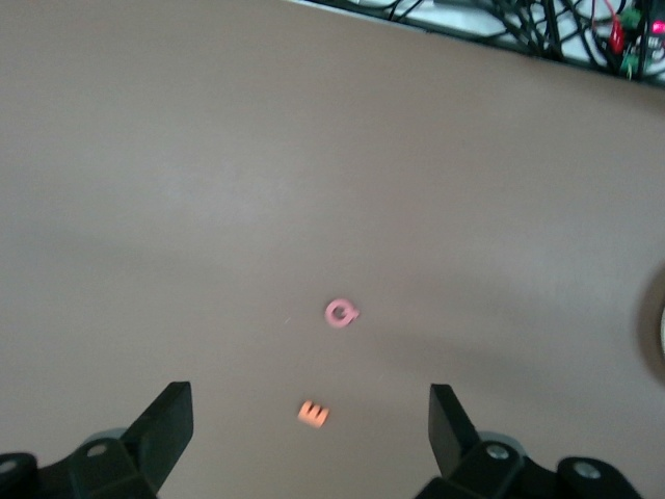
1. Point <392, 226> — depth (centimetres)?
It's 49.4 centimetres away.
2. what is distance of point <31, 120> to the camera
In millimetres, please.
513 millimetres.
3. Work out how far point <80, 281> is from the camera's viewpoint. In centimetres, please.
Estimated at 52.0 centimetres.
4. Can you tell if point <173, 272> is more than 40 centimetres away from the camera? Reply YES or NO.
YES
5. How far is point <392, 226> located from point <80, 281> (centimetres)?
Roughly 40.8 centimetres.
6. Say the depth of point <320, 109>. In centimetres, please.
Around 49.2 centimetres.
